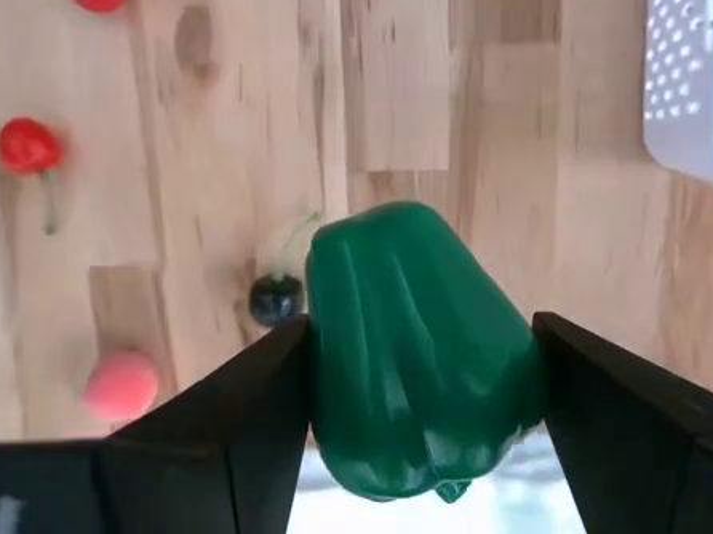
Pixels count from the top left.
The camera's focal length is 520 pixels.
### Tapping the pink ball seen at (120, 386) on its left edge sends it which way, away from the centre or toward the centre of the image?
toward the centre

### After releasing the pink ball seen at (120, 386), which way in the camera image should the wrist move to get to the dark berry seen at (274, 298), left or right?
right

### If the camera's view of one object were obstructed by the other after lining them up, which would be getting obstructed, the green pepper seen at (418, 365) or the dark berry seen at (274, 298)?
the dark berry

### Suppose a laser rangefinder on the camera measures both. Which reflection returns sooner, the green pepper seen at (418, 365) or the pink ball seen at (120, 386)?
the green pepper

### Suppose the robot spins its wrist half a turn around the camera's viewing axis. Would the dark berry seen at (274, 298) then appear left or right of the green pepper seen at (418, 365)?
right

